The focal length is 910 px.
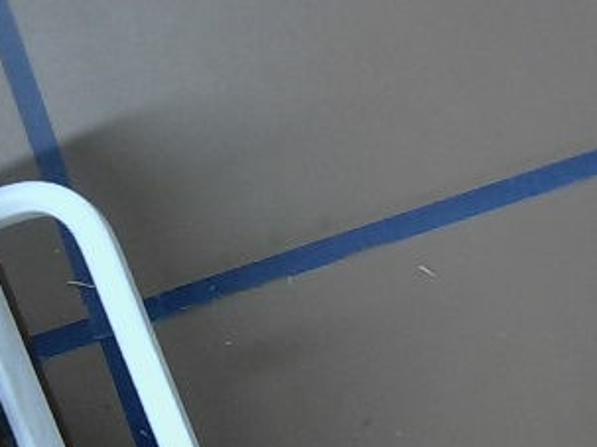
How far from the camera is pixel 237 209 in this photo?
1.172ft

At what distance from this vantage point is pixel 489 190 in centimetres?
35.1

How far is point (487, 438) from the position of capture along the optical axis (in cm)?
34.7

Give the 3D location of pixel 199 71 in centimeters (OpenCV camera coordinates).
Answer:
(-3.8, -5.8, 36.0)

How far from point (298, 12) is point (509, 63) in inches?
3.31

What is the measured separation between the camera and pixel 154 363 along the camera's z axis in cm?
22.3

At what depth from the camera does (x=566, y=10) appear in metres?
0.352

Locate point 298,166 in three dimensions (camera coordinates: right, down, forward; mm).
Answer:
(0, -22, 356)

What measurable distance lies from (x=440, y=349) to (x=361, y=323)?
3.2 cm

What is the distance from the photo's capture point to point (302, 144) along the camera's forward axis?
1.170 ft

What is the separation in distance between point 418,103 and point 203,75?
0.274 feet

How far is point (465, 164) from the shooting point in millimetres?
352

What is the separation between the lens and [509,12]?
0.354 meters

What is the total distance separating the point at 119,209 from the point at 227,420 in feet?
0.301

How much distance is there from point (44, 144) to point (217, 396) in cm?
11.8

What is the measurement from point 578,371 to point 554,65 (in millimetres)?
120

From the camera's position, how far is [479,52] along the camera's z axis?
35.4cm

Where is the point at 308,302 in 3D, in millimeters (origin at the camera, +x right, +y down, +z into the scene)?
(4, 31, 354)
